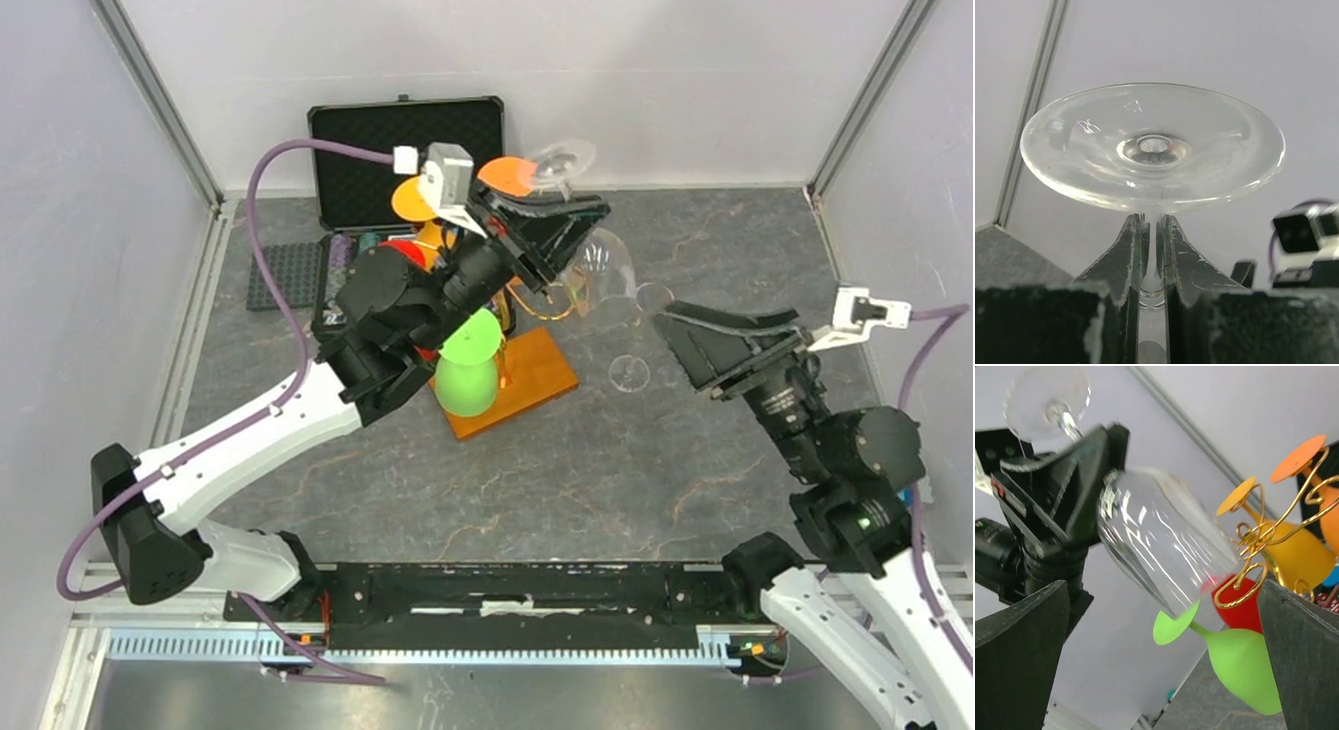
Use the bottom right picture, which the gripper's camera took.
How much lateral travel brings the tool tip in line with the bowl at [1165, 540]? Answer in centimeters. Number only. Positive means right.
0.1
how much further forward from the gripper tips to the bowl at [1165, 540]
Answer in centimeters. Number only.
3.8
